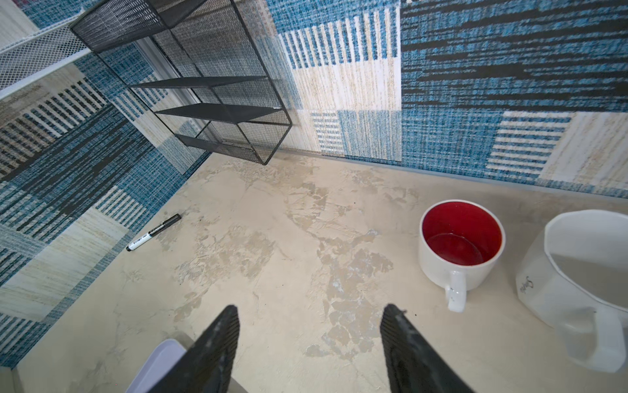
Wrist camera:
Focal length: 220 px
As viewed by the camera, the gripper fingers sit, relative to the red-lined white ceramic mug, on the left.
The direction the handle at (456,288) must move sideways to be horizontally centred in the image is left.
